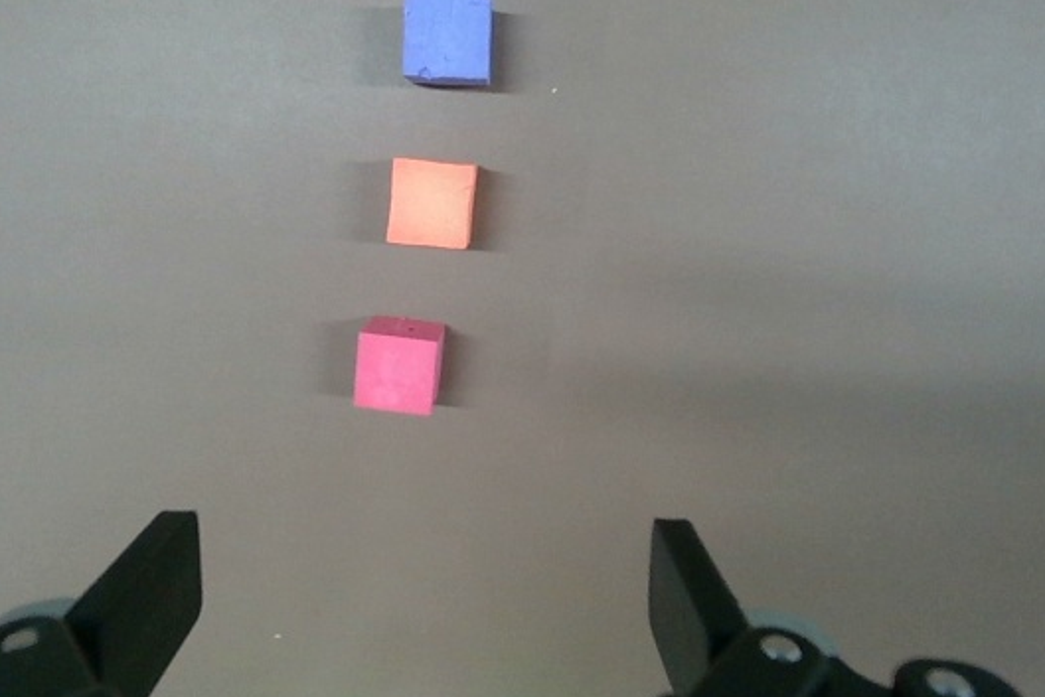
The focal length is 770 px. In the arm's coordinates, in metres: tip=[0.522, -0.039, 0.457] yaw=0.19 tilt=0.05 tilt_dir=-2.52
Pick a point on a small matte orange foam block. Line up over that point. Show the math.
Small matte orange foam block: at (431, 194)
Where the gripper would land: (489, 287)
Offset right in the picture ≈ -0.039 m
Offset up in the picture ≈ 0.077 m
Picture right, in the arm's axes = (cos(yaw), sin(yaw)) = (cos(0.19), sin(0.19)) = (0.982, 0.189)
Picture up, in the arm's axes = (-sin(yaw), cos(yaw)) = (-0.189, 0.982)
Move = offset right * picture right + offset up * picture up = -0.039 * (0.982, 0.189) + 0.077 * (-0.189, 0.982) = (-0.053, 0.068) m
New position = tip + move = (0.522, -0.039) + (-0.053, 0.068) = (0.469, 0.029) m
Distance to move = sqrt((-0.053)^2 + 0.068^2) = 0.086 m
Already lined up (within 0.02 m)? 0.086 >= 0.02, so no
